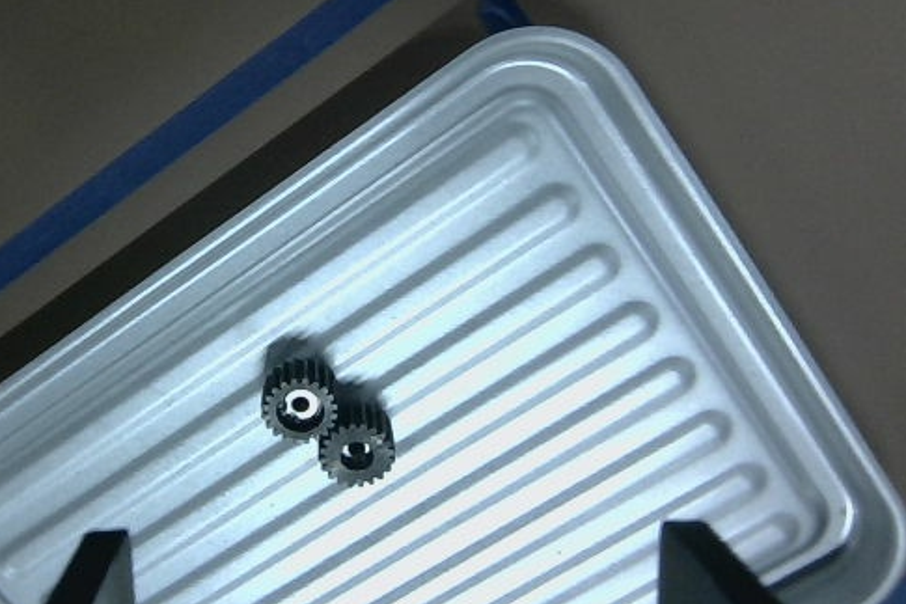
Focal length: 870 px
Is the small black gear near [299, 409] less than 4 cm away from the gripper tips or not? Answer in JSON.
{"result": false}
